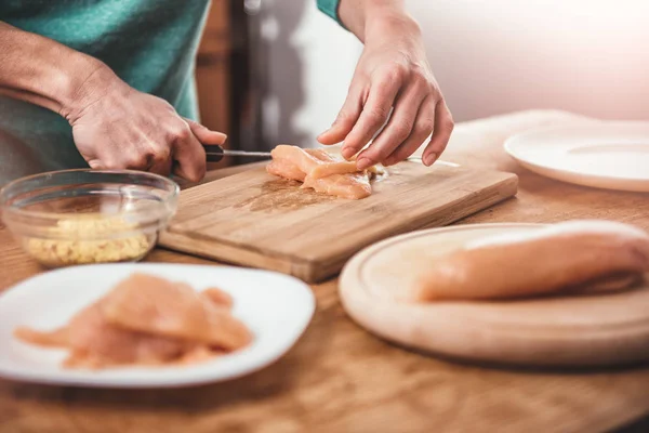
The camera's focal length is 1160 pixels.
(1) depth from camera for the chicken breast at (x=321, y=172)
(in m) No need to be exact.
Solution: 1.04 m
